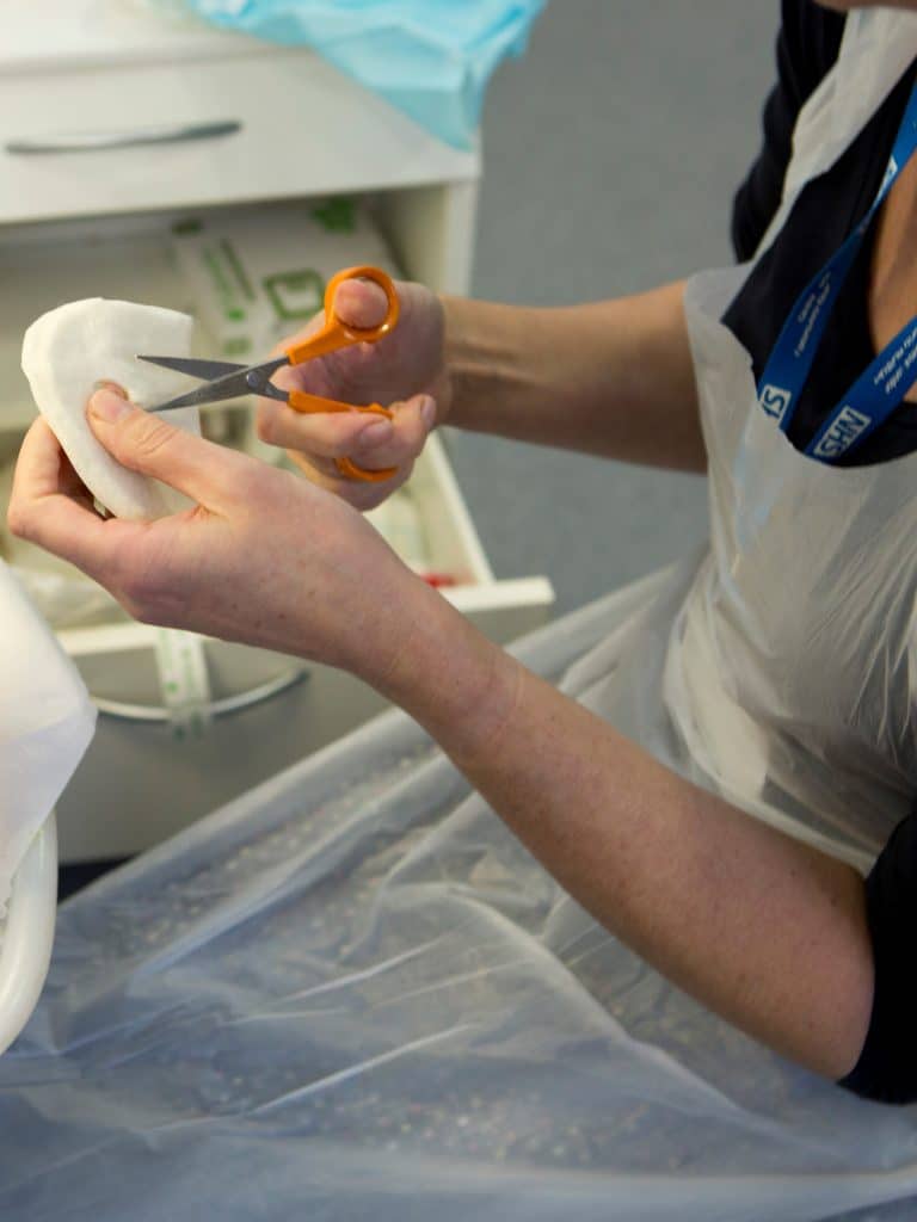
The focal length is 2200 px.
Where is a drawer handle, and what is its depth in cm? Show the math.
Position in the image: (213, 708)
Opposite edges: (105, 715), (306, 676)
Span in pixels = sqrt((306 - 105)^2 + (715 - 676)^2) = 205 px
Actual span ≈ 12.0 cm
Distance = focal length * actual span / span in pixels = 2200 * 12.0 / 205 = 128.8 cm
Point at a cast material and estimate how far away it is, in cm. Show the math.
Position in the image: (98, 360)
Opposite edges: (91, 297), (130, 517)
Span in pixels = sqrt((130 - 91)^2 + (517 - 297)^2) = 223 px
Actual span ≈ 9.1 cm
Distance = focal length * actual span / span in pixels = 2200 * 9.1 / 223 = 89.8 cm
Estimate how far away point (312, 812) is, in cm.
114.6
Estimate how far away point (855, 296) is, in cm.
98.6
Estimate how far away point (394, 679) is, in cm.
91.5
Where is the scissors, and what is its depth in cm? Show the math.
Position in the image: (294, 355)
Opposite edges: (147, 408), (394, 325)
Span in pixels = sqrt((394 - 147)^2 + (408 - 325)^2) = 261 px
Actual span ≈ 11.5 cm
Distance = focal length * actual span / span in pixels = 2200 * 11.5 / 261 = 96.9 cm
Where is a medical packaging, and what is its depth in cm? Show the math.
Position in the image: (270, 267)
Opposite edges: (190, 297), (373, 226)
Span in pixels = sqrt((373 - 190)^2 + (297 - 226)^2) = 196 px
Actual span ≈ 13.7 cm
Distance = focal length * actual span / span in pixels = 2200 * 13.7 / 196 = 153.8 cm
